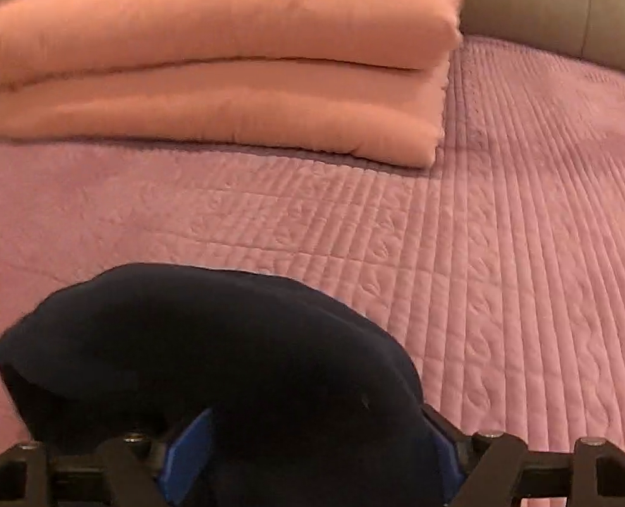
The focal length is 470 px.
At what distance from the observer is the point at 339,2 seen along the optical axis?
1.169 ft

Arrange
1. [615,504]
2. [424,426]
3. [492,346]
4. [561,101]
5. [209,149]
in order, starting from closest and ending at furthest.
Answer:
[615,504]
[424,426]
[492,346]
[209,149]
[561,101]

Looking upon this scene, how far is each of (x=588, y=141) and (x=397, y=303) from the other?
1.168ft

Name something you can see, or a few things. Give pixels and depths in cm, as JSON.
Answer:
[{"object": "pink quilted bed", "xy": [590, 269], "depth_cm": 28.2}]

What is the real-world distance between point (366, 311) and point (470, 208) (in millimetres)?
138

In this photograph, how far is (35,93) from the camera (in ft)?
1.576

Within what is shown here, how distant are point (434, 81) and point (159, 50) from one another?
0.264 metres

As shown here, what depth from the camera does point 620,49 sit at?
67.5 cm

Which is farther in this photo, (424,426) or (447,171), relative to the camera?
(447,171)

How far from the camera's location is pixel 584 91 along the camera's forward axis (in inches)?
23.47

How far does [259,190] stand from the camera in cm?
36.2

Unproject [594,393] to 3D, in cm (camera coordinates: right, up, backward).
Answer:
(14.8, -6.9, -20.5)

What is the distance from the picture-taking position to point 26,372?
0.469 feet

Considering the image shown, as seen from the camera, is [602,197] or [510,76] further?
[510,76]

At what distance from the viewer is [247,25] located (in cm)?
38.3

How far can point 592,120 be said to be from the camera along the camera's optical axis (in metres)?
0.502

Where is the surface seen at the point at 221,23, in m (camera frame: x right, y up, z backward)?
(-0.082, 0.212, -0.386)

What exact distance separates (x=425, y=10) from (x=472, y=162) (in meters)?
0.140
